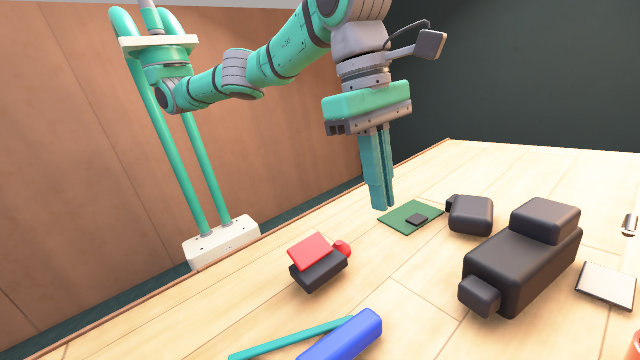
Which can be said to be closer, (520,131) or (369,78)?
(369,78)

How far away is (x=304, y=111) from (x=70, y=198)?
188.2 cm

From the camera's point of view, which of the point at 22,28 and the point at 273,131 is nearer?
the point at 22,28

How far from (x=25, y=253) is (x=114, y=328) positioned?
1.66m

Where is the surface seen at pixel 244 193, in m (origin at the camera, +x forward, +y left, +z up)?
(2.173, 0.709, -0.127)

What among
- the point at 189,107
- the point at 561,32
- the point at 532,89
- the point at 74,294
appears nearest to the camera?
the point at 189,107

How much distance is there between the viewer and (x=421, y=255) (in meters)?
0.53

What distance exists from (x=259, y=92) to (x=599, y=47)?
71.99 inches

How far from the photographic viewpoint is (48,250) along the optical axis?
1469mm

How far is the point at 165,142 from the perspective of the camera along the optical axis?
1257 millimetres

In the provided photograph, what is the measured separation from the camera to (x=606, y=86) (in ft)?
4.12

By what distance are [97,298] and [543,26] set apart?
3.42m

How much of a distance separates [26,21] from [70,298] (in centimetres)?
169.9

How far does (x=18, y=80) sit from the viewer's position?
126.1 centimetres

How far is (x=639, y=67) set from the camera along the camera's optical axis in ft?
3.79

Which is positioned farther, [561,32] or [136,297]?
[136,297]

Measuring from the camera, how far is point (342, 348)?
328 millimetres

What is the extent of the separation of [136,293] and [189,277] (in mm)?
1644

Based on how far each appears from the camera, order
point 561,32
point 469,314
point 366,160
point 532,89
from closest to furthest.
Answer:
point 366,160, point 469,314, point 561,32, point 532,89

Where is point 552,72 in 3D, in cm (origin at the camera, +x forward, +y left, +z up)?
(139.5, -140.2, 64.8)

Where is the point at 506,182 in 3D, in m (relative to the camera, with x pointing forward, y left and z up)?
(0.754, -0.608, -0.008)

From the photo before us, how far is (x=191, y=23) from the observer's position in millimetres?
1663

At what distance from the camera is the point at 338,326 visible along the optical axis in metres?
0.40
